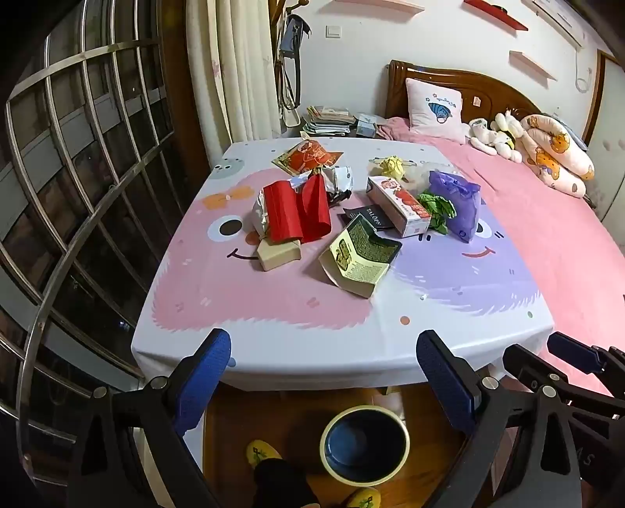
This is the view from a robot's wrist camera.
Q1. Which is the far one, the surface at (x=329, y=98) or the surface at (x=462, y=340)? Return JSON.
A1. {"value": "surface at (x=329, y=98)"}

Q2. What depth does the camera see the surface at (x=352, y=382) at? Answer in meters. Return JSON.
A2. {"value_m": 0.297}

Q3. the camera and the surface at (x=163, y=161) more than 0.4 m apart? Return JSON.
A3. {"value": true}

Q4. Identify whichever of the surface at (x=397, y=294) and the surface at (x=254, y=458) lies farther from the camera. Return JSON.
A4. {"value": "surface at (x=254, y=458)"}

